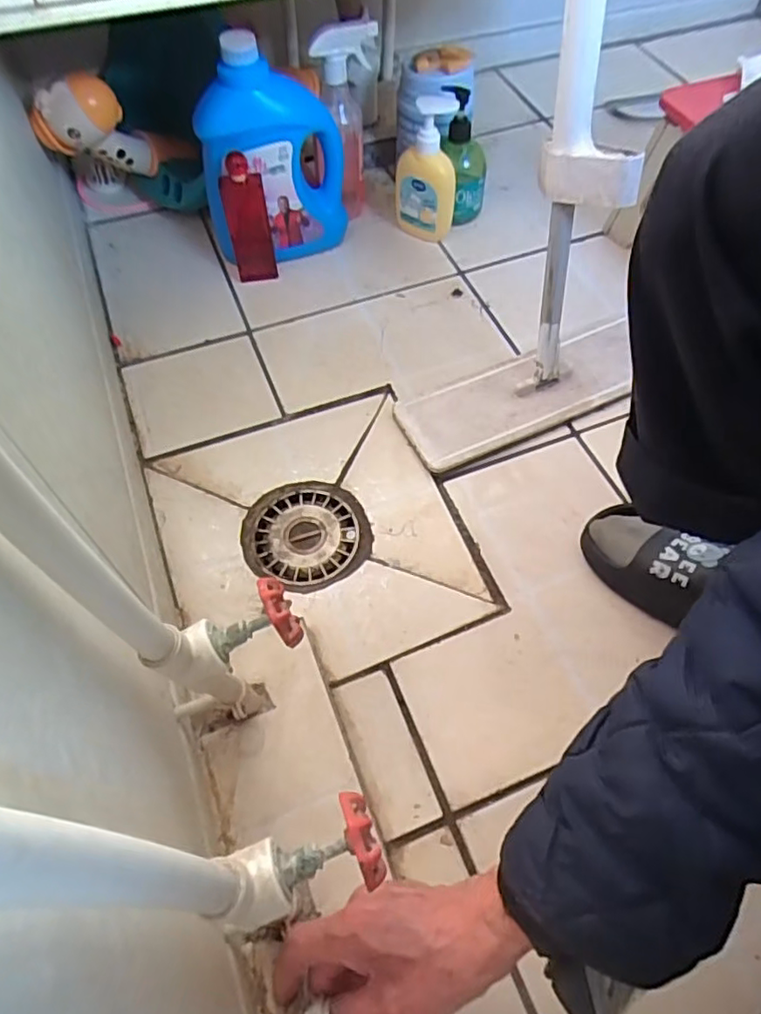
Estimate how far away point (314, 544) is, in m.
0.649
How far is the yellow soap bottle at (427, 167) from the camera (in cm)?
82.5
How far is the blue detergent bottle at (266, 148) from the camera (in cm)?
75.4
